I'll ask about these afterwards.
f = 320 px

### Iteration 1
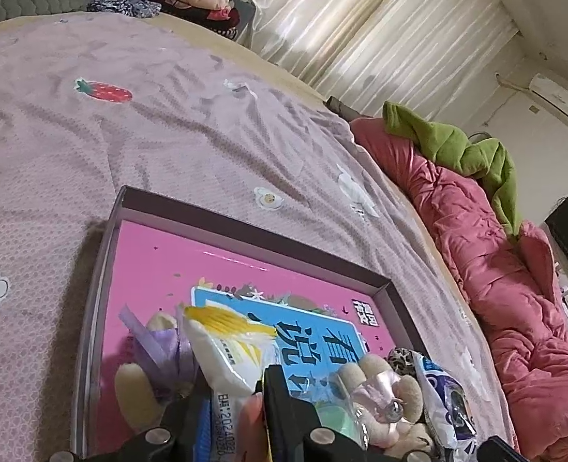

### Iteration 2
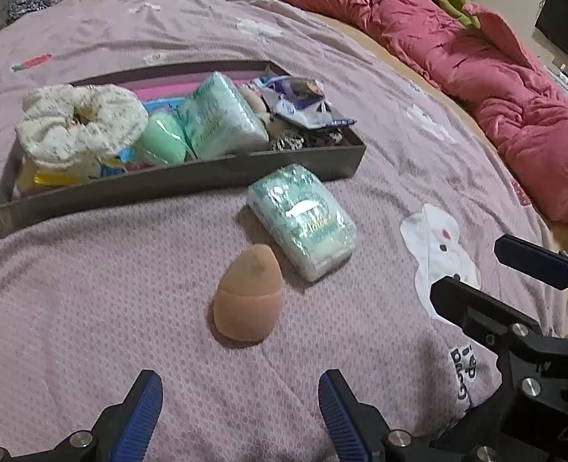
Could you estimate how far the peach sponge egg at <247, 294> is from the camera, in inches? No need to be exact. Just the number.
6
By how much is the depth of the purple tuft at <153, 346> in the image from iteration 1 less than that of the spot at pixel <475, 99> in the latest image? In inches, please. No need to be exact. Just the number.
20
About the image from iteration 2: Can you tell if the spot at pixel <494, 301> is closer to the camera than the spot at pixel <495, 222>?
yes
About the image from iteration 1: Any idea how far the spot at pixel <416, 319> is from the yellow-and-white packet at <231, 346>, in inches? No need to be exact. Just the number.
14
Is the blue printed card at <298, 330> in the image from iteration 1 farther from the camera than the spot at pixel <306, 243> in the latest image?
yes
